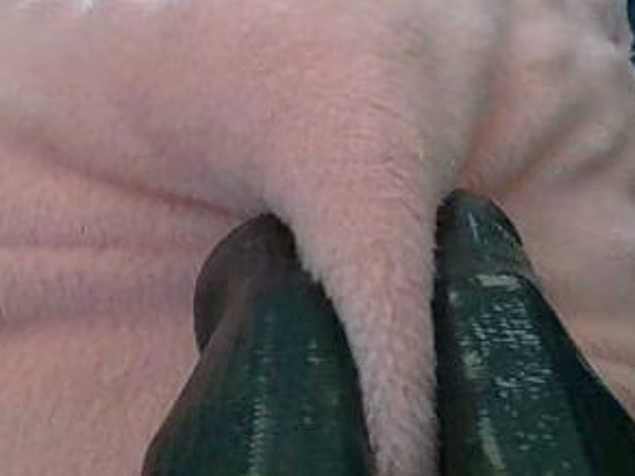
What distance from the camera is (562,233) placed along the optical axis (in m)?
0.121

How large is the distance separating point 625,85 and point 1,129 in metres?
0.099

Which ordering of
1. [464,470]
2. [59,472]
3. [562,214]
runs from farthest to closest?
[562,214]
[59,472]
[464,470]

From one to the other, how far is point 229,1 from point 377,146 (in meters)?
0.037

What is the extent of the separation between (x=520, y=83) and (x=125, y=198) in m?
0.058

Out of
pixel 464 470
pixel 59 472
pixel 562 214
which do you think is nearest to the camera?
pixel 464 470

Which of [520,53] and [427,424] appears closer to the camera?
[427,424]

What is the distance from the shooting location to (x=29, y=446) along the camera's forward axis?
9.6 cm

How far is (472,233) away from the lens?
0.247ft

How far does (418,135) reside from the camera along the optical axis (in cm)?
8.5

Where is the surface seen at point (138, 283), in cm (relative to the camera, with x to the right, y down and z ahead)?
(-2.2, 0.6, 10.8)

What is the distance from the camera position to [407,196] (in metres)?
0.076

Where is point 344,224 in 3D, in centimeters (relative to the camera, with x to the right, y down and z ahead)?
(0.2, -0.1, 7.3)

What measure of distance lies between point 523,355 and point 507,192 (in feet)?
0.175

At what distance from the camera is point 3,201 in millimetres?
113

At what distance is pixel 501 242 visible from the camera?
7.5cm

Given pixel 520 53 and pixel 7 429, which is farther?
pixel 520 53

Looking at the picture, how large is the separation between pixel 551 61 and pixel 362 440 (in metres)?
0.089

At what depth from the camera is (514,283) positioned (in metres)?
0.071

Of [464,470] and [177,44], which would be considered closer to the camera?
[464,470]

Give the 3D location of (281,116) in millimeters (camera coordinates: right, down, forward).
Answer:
(-4, -12, 88)

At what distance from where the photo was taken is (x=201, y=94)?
0.099 metres
